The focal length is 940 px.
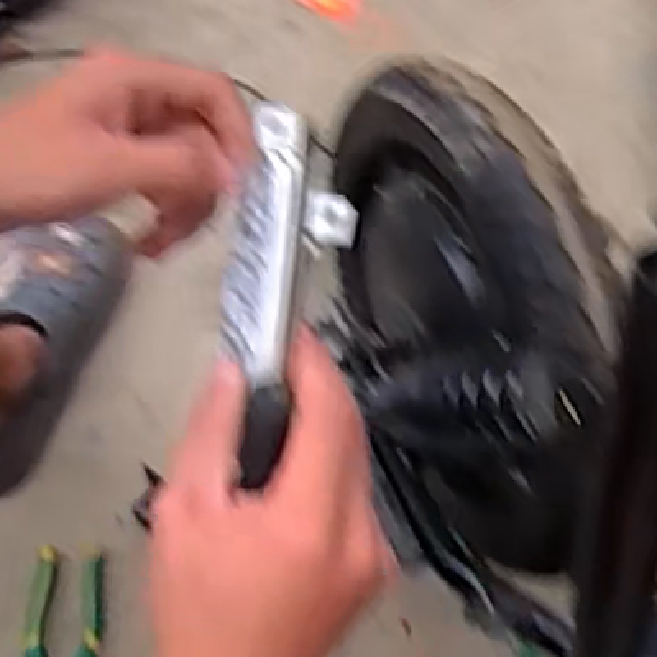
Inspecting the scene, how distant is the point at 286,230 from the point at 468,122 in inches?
9.68

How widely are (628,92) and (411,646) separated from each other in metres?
0.691

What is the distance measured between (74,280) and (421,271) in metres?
0.368

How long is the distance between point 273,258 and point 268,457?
7.8cm

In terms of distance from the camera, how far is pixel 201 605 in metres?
0.310

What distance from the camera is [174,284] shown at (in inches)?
36.10

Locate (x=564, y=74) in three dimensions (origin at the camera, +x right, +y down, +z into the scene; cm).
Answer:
(28.7, -30.9, 113.1)

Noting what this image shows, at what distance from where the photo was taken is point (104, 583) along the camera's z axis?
83.1cm

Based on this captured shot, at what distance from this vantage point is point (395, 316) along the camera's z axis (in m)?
0.690

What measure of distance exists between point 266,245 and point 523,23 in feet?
2.925

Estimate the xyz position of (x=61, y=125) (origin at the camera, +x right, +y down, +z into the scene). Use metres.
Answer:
(-0.102, -0.078, 0.355)

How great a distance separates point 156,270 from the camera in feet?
3.007

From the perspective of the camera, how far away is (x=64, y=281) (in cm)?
86.7

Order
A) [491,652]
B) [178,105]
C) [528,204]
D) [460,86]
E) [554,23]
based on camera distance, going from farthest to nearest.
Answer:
[554,23] → [491,652] → [460,86] → [528,204] → [178,105]

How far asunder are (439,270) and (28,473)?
1.420 feet

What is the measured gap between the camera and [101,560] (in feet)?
2.680

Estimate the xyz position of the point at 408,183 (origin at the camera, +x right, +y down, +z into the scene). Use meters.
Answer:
(0.058, -0.106, 0.680)

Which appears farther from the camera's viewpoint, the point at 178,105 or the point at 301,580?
the point at 178,105

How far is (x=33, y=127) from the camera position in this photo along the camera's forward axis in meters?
0.355

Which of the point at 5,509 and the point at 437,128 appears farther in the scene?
the point at 5,509

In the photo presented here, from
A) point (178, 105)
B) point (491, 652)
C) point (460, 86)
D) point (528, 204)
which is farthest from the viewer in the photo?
point (491, 652)

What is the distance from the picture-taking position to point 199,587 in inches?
12.33

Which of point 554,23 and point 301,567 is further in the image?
point 554,23
